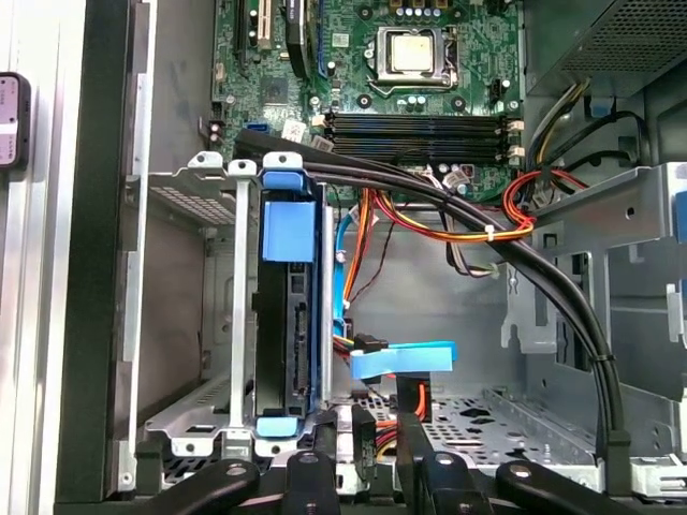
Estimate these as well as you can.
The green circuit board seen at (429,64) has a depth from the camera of 0.33m.
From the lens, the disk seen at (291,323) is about 0.19m away.
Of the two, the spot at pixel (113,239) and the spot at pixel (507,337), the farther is the spot at pixel (507,337).
